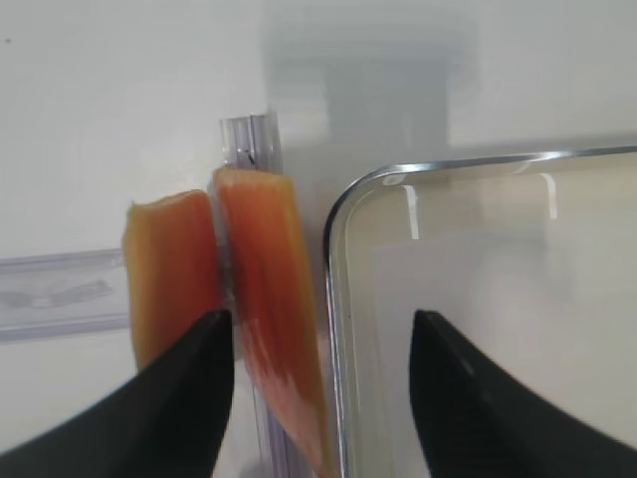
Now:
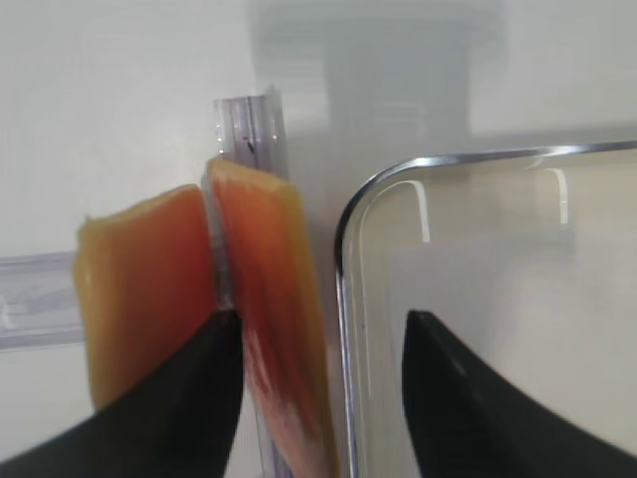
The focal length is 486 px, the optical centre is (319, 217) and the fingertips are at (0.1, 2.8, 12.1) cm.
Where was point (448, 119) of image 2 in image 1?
[428, 132]
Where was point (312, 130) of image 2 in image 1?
[306, 143]
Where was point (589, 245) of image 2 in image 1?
[559, 244]
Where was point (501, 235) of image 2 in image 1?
[478, 233]
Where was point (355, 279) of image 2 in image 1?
[341, 273]
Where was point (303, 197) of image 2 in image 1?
[297, 198]
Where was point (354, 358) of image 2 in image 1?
[342, 343]
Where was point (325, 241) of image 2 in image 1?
[315, 242]
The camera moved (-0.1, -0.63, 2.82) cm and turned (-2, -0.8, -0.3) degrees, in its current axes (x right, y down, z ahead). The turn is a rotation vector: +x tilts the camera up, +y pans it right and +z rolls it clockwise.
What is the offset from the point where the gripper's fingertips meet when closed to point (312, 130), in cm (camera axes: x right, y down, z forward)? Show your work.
Match in image 1: (306, 143)
Lens distortion: small
Without the rotation = (306, 143) rotated by (2, 0.8, 0.3) degrees = (313, 126)
Shift in y = 126 - 130 = -4 px, too small to triangulate
Depth ≈ 17.4 cm
Right of the camera = (x - centre x) · depth / focal length = (312 - 319) · 17.4 / 486 = -0.3 cm
Down from the camera = (y - centre y) · depth / focal length = (130 - 217) · 17.4 / 486 = -3.1 cm
From the fingertips = (right, down, depth) - fingertips = (-0.3, -3.1, 17.4) - (0.1, 2.8, 12.1) = (-0.4, -5.9, 5.3) cm
If I closed now, would that point be between the fingertips? no
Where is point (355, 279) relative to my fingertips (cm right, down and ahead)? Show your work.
Match in image 1: (341, 273)
Lens distortion: small
Without the rotation = (341, 273) rotated by (2, 0.8, 0.3) degrees = (347, 256)
Shift in y = 256 - 279 = -23 px
Pixels from centre = 256 - 217 = 39 px
Depth = (focal length · move down - pixels from centre · move ahead) / shift = (486 · (-0.63) - 39 · 2.82) / (-23) = (-306.18 - 109.98) / (-23) = -416.16 / (-23) = 18.1 cm
Right of the camera = (x - centre x) · depth / focal length = (355 - 319) · 18.1 / 486 = 1.3 cm
Down from the camera = (y - centre y) · depth / focal length = (279 - 217) · 18.1 / 486 = 2.3 cm
From the fingertips = (right, down, depth) - fingertips = (1.3, 2.3, 18.1) - (0.1, 2.8, 12.1) = (1.2, -0.5, 6.0) cm
If I closed now, would that point be between the fingertips? no
